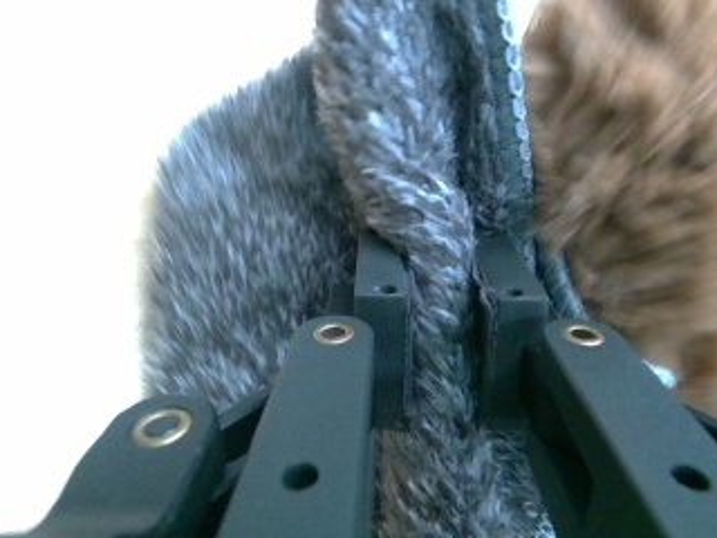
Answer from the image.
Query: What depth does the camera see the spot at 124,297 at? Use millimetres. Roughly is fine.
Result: It's roughly 140 mm from the lens.
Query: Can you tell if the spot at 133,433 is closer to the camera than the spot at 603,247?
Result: Yes
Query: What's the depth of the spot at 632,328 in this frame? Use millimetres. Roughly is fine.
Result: I'd say 115 mm.
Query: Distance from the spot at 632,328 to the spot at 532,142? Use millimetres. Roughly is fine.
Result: Straight line: 52 mm.
